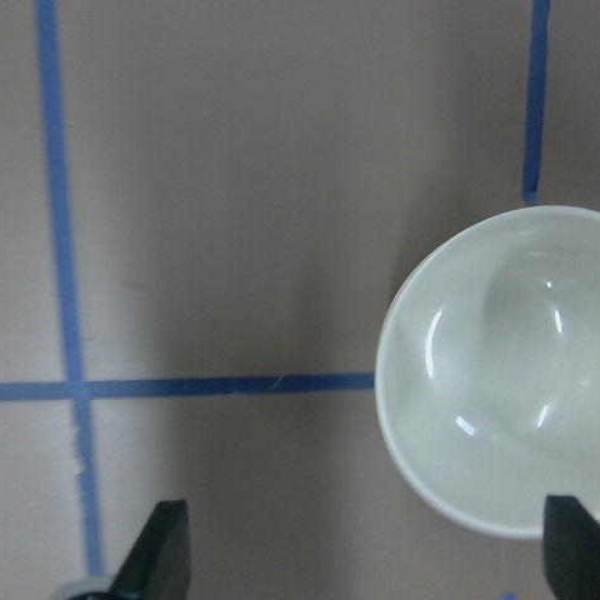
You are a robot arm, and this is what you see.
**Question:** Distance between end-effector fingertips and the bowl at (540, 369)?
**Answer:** 0.199 metres

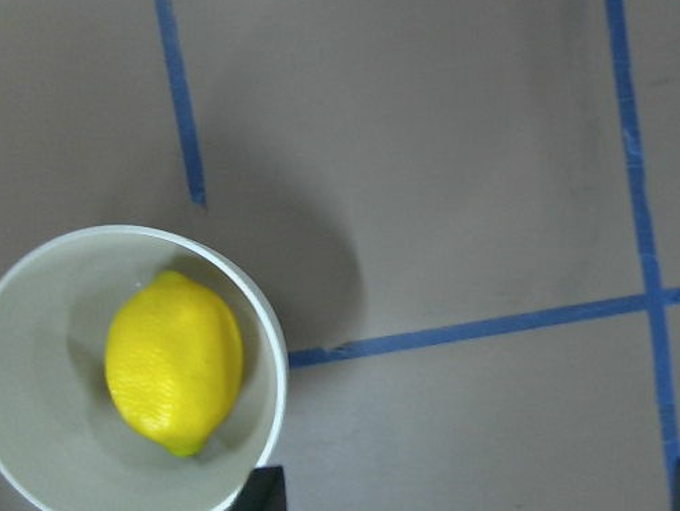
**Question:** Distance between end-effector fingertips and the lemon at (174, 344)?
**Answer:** 0.203 metres

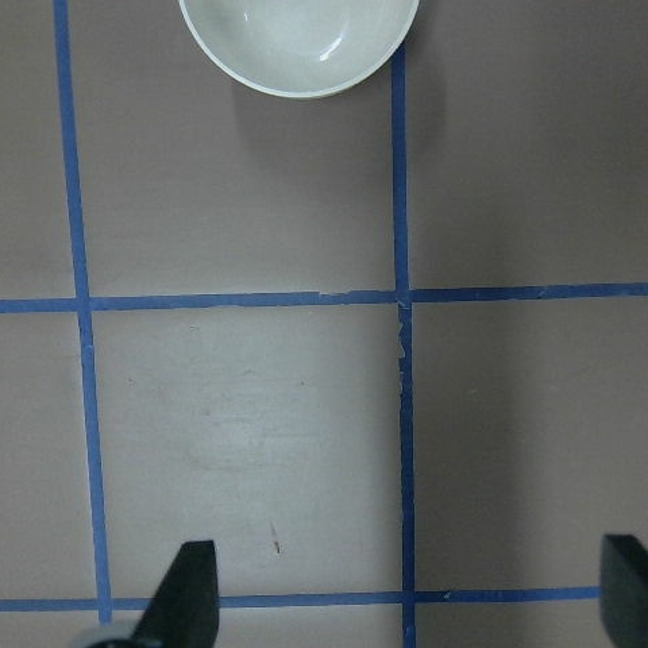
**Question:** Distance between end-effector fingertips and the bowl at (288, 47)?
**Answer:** 0.392 metres

